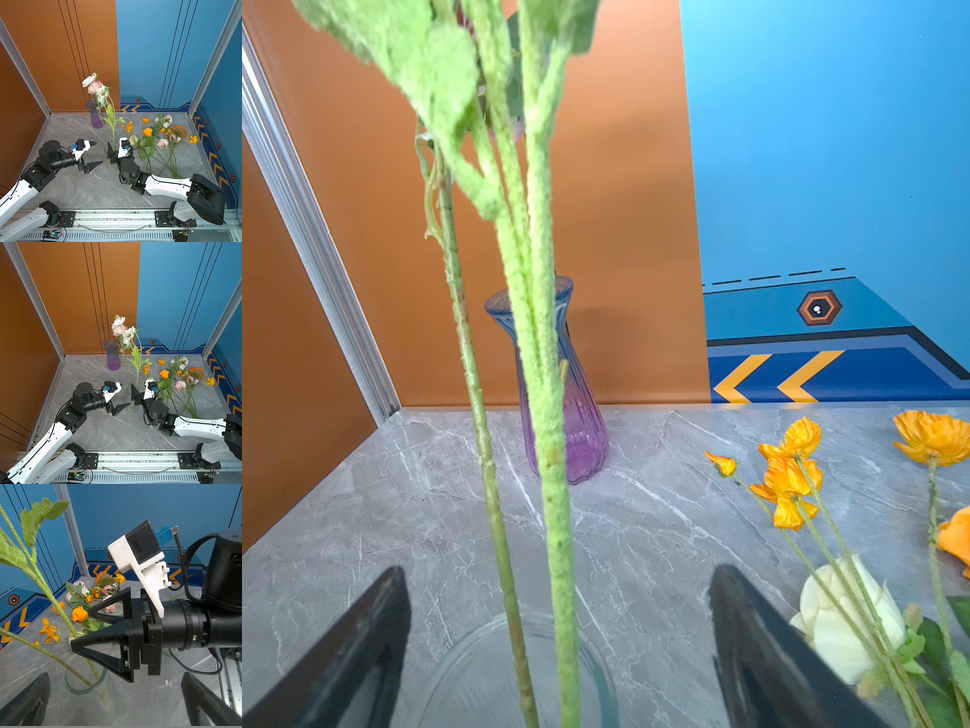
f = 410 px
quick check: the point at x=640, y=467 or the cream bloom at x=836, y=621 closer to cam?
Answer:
cream bloom at x=836, y=621
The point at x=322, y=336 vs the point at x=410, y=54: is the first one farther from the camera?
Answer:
yes
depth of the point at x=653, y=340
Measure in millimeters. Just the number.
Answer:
612
